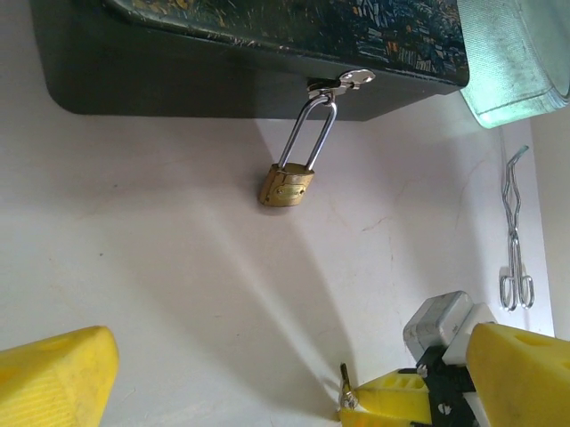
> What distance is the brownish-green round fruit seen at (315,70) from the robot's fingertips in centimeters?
no brownish-green round fruit in this image
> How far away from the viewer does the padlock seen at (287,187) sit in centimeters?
21.0
